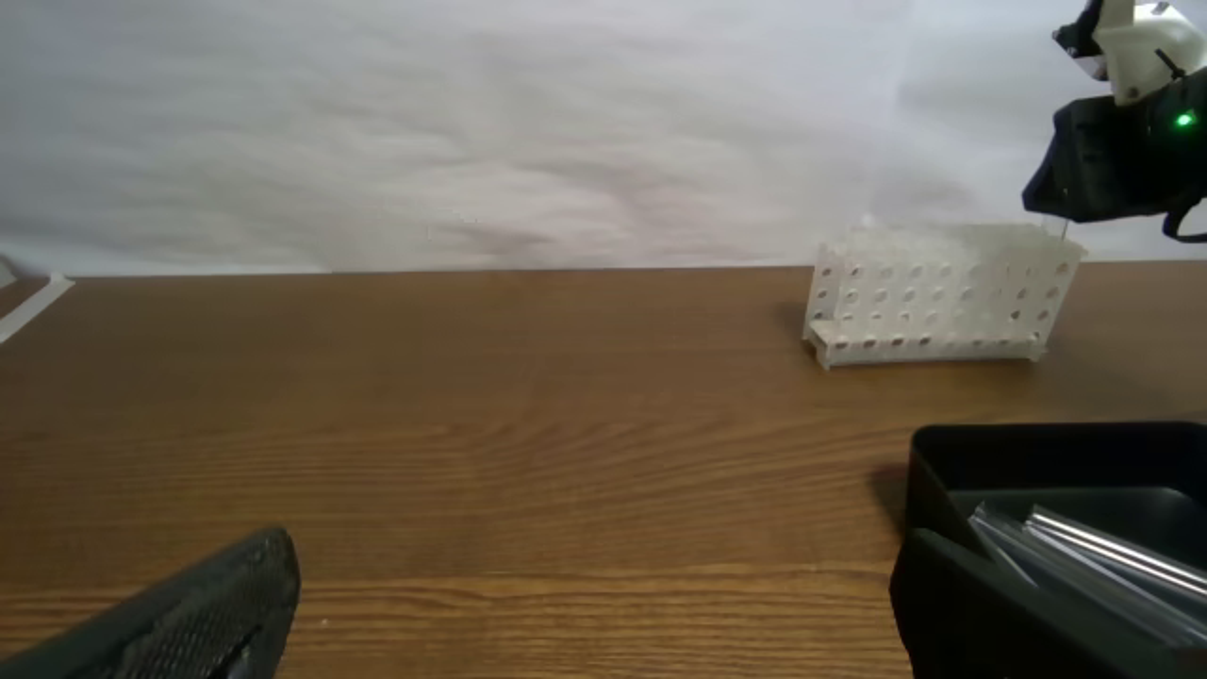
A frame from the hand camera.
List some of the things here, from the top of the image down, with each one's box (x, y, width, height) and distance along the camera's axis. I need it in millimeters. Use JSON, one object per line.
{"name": "white perforated rack", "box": [805, 224, 279, 144], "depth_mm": 447}
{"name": "clear plastic tube", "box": [1024, 507, 183, 112], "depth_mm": 314}

